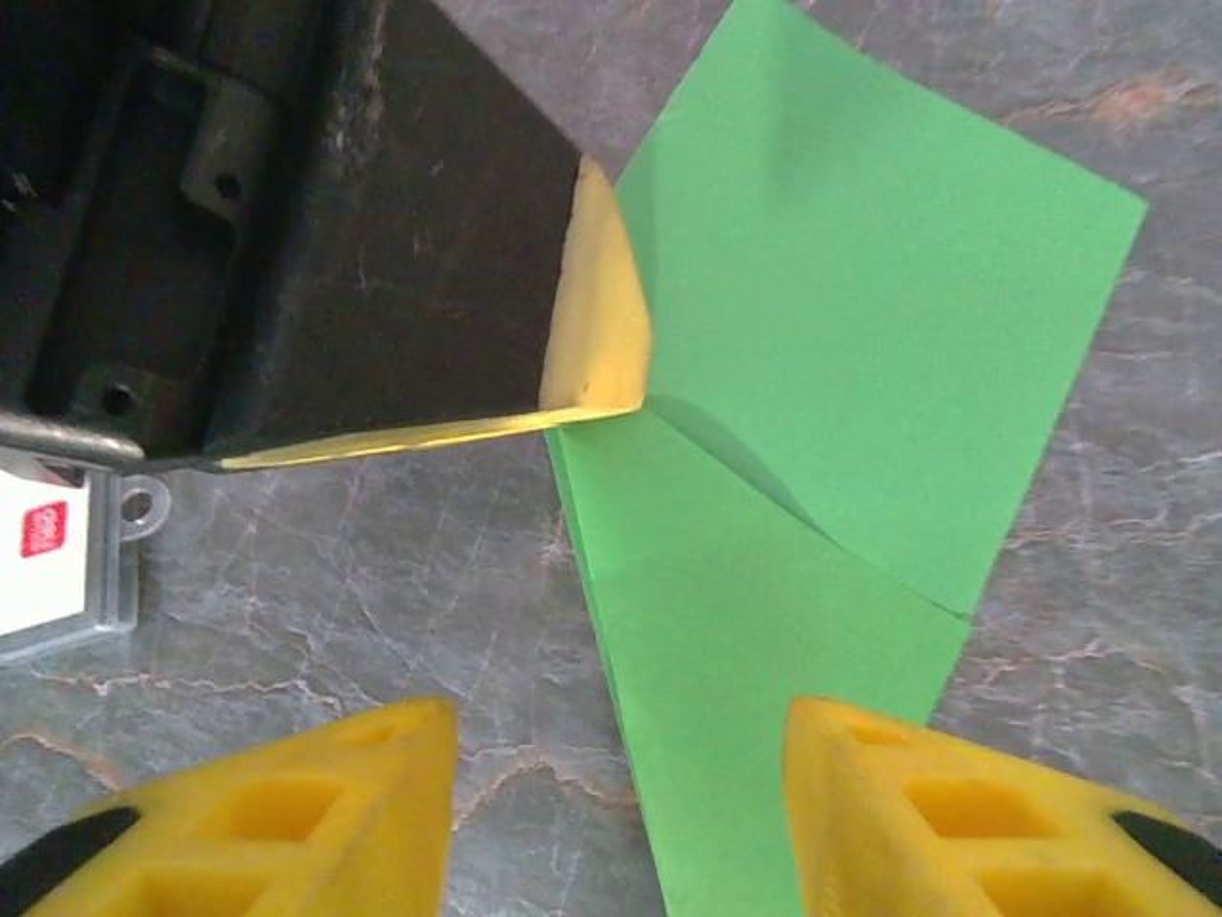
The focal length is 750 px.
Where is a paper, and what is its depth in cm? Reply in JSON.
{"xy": [860, 344], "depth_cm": 15.8}
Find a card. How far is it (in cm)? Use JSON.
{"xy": [48, 554], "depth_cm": 16.9}
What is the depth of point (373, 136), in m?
0.082
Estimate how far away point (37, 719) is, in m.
0.169
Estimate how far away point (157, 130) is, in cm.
7.8
